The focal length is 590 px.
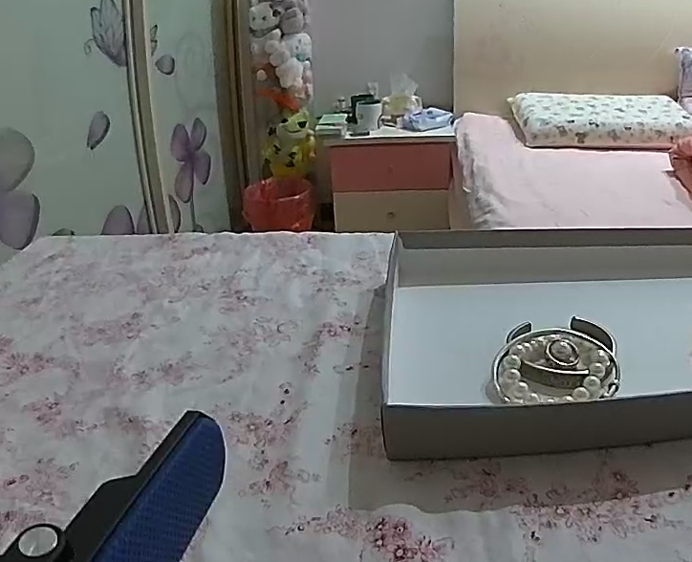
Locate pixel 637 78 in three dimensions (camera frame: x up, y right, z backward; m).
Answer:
(0.818, 1.151, -2.059)

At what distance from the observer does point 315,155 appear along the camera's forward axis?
2.21m

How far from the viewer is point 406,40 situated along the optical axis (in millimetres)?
2197

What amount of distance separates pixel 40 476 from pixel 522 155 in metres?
1.72

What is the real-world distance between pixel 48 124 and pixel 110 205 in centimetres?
33.6

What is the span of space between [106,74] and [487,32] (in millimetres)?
1440

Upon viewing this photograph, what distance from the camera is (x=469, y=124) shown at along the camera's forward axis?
6.883ft

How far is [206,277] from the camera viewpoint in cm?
47.9

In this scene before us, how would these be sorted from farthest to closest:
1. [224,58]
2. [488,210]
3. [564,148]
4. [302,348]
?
[224,58], [564,148], [488,210], [302,348]

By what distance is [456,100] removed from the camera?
86.77 inches

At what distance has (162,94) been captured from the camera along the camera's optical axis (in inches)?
65.18

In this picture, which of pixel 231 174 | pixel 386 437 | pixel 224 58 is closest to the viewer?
pixel 386 437

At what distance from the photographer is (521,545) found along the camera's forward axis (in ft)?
0.73

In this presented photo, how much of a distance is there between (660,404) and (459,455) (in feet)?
0.33

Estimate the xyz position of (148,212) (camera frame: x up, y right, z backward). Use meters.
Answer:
(0.190, -0.587, -1.662)

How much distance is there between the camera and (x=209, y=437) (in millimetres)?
110

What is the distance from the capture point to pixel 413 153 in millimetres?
2044

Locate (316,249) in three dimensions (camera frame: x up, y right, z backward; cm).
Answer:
(2.7, -2.6, -51.4)

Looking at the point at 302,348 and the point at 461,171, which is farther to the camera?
the point at 461,171

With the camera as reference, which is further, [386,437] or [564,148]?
[564,148]

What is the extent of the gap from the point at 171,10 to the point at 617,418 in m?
1.79

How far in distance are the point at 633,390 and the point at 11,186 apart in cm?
112.1

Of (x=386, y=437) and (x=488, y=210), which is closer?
(x=386, y=437)
